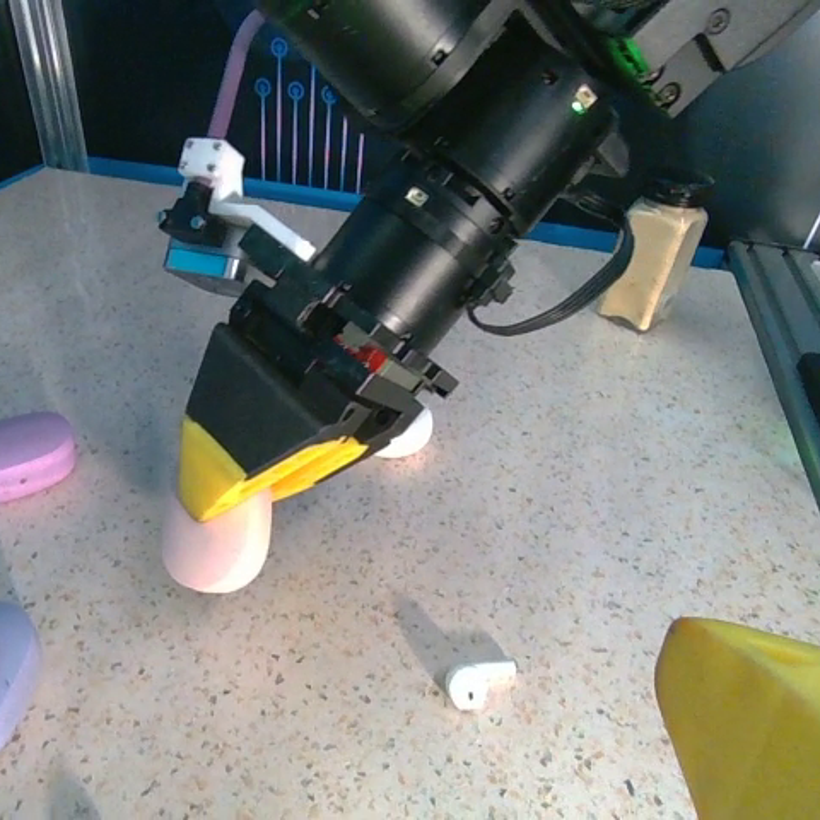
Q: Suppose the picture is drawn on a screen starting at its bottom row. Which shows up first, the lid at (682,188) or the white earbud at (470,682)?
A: the white earbud
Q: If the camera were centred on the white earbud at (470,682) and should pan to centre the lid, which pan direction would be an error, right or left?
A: left
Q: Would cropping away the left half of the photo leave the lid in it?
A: yes
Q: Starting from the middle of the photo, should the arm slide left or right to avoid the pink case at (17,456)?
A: right
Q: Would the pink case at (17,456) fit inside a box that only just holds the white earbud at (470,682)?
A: no
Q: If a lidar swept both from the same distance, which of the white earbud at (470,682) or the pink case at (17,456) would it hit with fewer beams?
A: the white earbud
